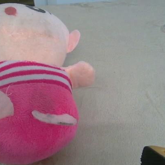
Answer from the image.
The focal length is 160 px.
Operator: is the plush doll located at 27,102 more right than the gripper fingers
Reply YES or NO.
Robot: NO
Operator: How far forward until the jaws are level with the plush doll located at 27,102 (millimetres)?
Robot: The plush doll located at 27,102 is 26 mm ahead.
